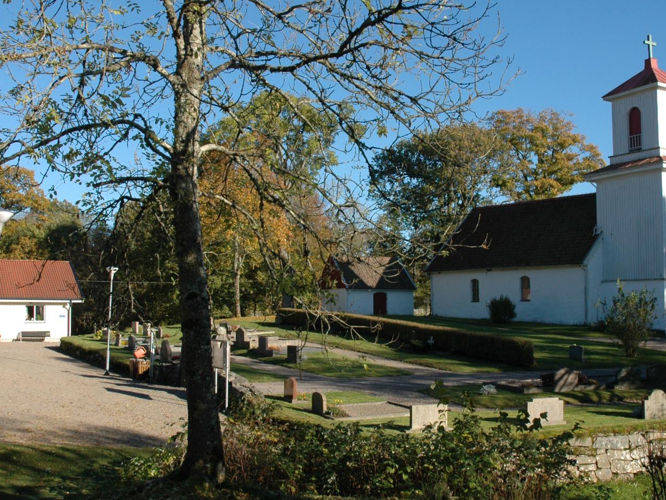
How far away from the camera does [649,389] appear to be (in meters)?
18.1

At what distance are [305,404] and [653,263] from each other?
2624cm

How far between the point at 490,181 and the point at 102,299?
733 centimetres

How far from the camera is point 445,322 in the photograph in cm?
4085

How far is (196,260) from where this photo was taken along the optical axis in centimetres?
734

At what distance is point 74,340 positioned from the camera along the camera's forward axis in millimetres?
36567

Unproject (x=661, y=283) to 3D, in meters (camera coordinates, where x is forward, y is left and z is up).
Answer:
(35.68, -16.51, -1.70)

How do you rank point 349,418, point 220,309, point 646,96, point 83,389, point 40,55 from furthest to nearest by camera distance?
point 220,309 → point 646,96 → point 83,389 → point 349,418 → point 40,55

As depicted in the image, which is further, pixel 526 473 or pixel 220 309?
pixel 220 309

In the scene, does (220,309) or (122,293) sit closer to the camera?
(122,293)

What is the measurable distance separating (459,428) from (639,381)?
12.4 meters

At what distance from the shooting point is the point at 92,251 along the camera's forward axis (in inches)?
417

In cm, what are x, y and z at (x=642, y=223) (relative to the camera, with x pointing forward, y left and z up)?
(3694, -1612, 141)

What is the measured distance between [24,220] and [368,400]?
22746 millimetres

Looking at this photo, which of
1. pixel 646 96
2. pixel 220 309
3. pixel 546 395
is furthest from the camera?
pixel 220 309

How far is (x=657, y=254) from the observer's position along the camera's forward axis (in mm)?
36116

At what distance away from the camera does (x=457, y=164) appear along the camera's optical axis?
24.5ft

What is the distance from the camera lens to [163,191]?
8.88m

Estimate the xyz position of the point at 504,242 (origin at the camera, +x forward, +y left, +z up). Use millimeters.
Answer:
(44064, -10742, 497)

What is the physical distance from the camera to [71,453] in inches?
480

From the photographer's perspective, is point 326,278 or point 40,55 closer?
point 40,55

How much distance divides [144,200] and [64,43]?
6.07ft

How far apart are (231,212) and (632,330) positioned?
21793mm
